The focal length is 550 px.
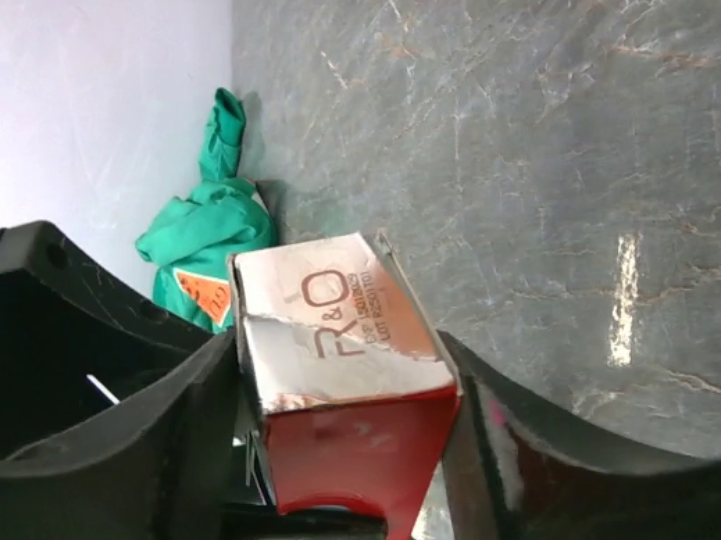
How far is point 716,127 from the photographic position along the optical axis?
166 millimetres

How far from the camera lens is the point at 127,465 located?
0.07 m

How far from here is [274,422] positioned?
105 mm

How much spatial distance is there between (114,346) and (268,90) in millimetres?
481

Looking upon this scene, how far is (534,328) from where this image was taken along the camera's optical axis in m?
0.24

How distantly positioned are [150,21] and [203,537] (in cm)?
80.6

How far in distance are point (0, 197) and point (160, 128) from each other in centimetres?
23.0

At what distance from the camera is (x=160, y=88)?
765 millimetres

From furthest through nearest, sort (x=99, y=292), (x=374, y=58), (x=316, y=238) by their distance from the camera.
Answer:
(x=316, y=238) > (x=374, y=58) > (x=99, y=292)

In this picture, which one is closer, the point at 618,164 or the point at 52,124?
the point at 618,164

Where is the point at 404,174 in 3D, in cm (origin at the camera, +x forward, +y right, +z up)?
(33.0, 2.7, 5.8)

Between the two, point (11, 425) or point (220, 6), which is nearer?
point (11, 425)

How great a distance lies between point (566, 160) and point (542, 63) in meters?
0.04

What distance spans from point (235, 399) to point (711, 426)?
0.14 m

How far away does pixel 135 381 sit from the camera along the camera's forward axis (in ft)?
0.56

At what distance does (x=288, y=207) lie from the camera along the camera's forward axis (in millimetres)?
534

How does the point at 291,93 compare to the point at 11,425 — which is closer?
the point at 11,425

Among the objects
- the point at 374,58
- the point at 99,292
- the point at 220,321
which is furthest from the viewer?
the point at 220,321

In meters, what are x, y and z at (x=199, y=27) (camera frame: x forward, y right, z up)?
(0.775, -0.234, 0.353)

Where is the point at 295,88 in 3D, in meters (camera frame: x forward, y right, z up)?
(0.507, -0.061, 0.171)

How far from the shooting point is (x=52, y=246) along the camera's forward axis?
0.15 metres

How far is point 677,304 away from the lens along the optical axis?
0.584 feet

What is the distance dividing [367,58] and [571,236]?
221 mm
